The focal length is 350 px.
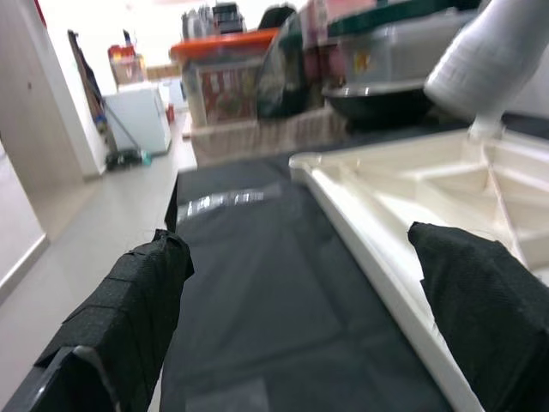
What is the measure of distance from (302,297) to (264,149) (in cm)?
98.0

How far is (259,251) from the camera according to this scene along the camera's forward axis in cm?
40.8

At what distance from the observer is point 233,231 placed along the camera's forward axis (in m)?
0.462

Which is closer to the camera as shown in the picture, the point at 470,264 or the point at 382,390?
the point at 470,264

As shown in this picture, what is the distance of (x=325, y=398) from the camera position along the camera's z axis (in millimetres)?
230

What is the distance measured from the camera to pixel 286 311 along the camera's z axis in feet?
1.019

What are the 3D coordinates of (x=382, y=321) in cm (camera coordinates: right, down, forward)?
(8.3, 9.4, 28.5)

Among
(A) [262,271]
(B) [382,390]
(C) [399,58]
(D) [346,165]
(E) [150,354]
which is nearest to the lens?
(E) [150,354]

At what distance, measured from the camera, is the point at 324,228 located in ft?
1.435

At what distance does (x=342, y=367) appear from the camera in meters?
0.249

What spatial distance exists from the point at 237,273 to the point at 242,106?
0.949 m

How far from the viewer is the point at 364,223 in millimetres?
378

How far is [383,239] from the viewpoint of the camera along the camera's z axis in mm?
339

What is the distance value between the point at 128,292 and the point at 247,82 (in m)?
1.208

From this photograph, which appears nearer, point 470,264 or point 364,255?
point 470,264

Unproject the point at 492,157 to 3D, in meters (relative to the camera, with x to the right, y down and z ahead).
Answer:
(0.330, -0.075, 0.540)

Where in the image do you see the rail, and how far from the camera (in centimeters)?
[377, 239], 34.4 centimeters

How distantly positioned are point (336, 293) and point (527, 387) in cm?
26.5
